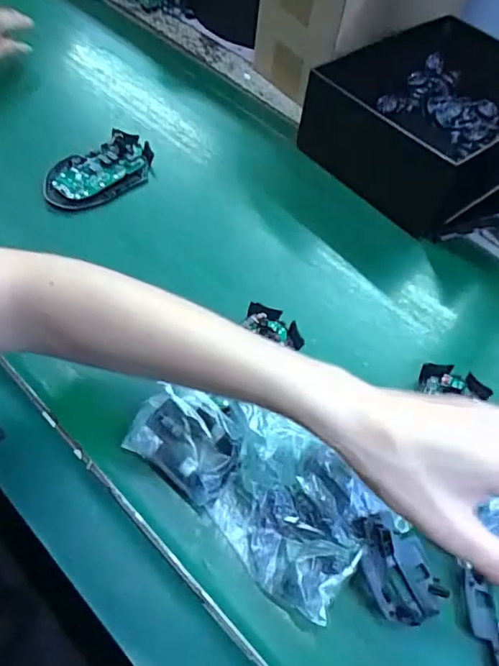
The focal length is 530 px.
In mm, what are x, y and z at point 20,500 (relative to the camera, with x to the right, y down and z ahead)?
(-152, 112, 349)

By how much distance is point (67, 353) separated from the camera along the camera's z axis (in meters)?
0.306

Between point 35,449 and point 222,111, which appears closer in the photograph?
point 35,449

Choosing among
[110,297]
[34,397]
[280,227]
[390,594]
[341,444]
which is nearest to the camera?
[341,444]

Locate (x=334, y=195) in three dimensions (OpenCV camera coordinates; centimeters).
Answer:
(8.6, -13.8, 52.7)

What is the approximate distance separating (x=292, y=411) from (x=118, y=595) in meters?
0.172

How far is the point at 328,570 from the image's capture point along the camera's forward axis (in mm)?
330

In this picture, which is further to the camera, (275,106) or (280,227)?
(275,106)

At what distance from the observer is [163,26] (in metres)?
0.658

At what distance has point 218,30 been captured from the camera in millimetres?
652

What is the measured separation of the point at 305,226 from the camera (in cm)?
51.3

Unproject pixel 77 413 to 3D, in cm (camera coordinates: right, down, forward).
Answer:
(-13.1, 6.1, 39.9)

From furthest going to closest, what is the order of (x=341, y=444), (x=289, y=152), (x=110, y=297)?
(x=289, y=152) > (x=110, y=297) > (x=341, y=444)

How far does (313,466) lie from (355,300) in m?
0.174

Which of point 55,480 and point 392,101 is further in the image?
point 392,101

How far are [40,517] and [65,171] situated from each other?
1.051ft

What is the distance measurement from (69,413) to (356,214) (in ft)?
1.058

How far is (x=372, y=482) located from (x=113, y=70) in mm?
566

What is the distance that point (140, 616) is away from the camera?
1.055 ft

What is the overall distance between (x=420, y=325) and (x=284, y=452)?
0.610ft

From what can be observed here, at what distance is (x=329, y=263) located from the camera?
0.489 m

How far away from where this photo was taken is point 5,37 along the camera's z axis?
557 mm

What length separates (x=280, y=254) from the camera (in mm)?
497
